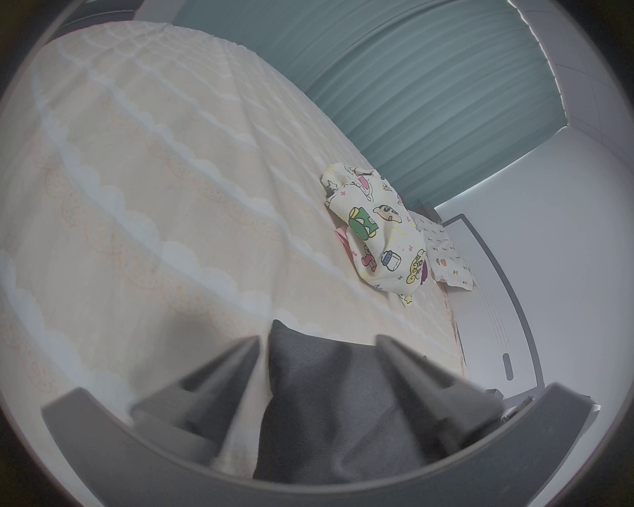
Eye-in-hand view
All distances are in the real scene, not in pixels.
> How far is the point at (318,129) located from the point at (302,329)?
about 22.0 inches
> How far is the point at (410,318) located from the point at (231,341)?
about 13.9 inches
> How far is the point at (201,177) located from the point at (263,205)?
about 2.3 inches
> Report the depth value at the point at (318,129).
about 18.3 inches
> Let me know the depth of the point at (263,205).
about 5.9 inches
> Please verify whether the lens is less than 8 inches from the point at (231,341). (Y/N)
Y
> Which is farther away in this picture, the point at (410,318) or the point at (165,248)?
the point at (410,318)
